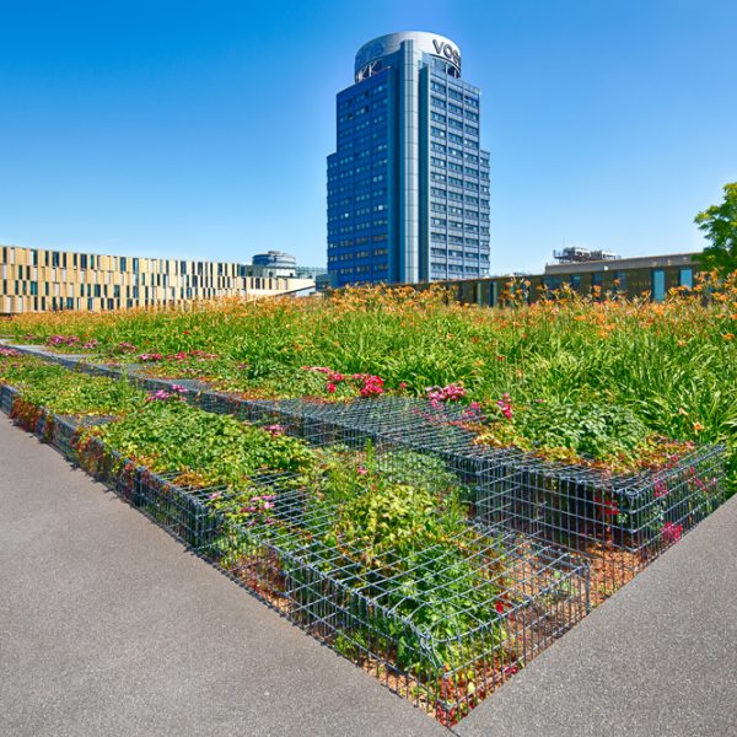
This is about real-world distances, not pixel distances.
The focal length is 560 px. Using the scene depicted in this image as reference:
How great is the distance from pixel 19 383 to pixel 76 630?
8053mm

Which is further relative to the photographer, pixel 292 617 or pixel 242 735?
pixel 292 617

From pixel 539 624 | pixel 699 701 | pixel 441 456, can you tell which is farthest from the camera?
pixel 441 456

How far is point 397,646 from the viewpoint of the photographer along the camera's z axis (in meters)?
2.30

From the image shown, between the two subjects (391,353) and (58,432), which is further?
(391,353)

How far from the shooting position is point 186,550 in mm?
3443

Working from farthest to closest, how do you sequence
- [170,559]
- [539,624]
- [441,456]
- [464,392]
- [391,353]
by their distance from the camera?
[391,353], [464,392], [441,456], [170,559], [539,624]

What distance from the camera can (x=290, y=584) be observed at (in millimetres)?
2895

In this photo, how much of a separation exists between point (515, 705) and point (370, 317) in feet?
28.8

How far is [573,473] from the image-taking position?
3.46 m

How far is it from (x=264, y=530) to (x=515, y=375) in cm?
371

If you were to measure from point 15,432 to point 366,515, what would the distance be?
20.1ft

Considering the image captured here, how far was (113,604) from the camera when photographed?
280 centimetres

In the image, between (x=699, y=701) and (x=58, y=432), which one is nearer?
(x=699, y=701)

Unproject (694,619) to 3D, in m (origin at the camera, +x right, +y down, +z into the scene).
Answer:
(1.34, 1.04, 2.33)

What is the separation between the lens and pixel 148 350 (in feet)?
40.5

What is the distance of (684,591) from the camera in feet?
8.34

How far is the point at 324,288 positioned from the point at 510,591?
12732mm

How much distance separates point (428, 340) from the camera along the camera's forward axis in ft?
27.0

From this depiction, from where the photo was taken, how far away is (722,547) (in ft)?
9.67

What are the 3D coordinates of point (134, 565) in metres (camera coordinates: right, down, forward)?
(-1.35, 1.14, 3.26)

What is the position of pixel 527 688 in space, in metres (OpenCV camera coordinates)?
(0.55, 1.10, 1.95)

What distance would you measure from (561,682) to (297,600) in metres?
1.34
